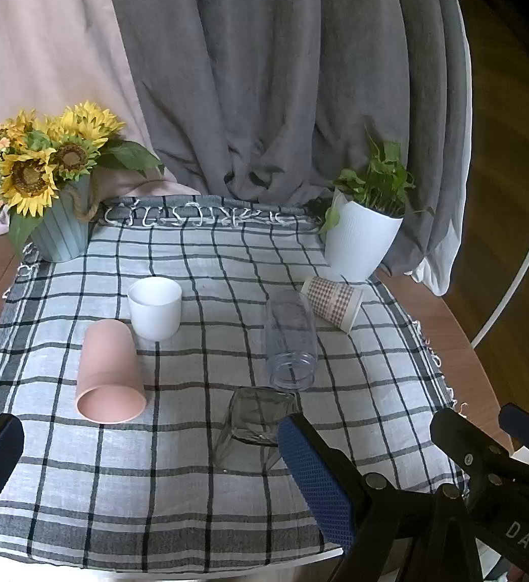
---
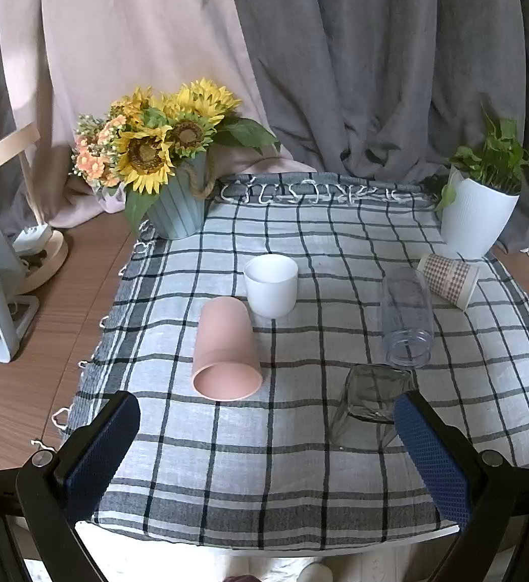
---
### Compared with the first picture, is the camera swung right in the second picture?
no

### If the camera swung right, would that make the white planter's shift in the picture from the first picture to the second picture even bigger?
no

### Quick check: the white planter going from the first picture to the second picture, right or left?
right

